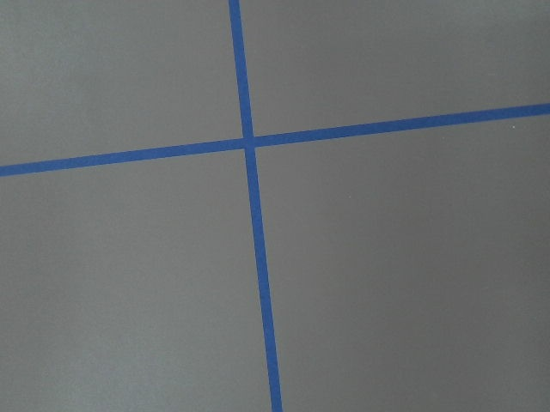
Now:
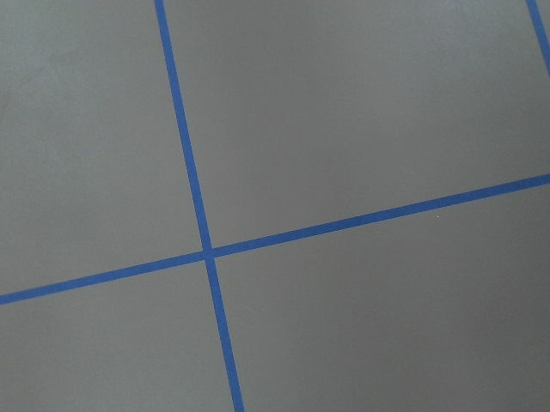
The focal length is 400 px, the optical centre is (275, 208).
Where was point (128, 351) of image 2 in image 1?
[151, 239]
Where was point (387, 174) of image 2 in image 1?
[464, 72]
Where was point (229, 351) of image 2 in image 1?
[262, 250]
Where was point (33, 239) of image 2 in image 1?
[52, 105]
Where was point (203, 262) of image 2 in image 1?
[242, 150]
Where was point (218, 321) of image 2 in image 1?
[253, 217]
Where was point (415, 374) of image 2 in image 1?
[461, 296]
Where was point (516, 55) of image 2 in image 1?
out of view
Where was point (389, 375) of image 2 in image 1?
[433, 294]
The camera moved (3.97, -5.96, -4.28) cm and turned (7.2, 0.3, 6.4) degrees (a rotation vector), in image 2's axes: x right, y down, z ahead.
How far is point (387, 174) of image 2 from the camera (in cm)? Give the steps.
In image 1: (464, 72)
Lens distortion: small
Without the rotation = (464, 72) rotated by (-7.2, -0.3, -6.4) degrees = (442, 107)
Shift in y = 107 - 174 = -67 px
Pixels from centre = 107 - 208 = -101 px
Depth = (focal length * move down - pixels from centre * move ahead) / shift = (400 * (-5.96) - (-101) * (-4.28)) / (-67) = (-2384 - 432.28) / (-67) = -2816.28 / (-67) = 42.0 cm
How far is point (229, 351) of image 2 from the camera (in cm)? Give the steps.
In image 1: (262, 250)
Lens distortion: small
Without the rotation = (262, 250) rotated by (-7.2, -0.3, -6.4) degrees = (267, 303)
Shift in y = 303 - 351 = -48 px
Pixels from centre = 303 - 208 = 95 px
Depth = (focal length * move down - pixels from centre * move ahead) / shift = (400 * (-5.96) - 95 * (-4.28)) / (-48) = (-2384 - (-406.6)) / (-48) = -1977.4 / (-48) = 41.2 cm
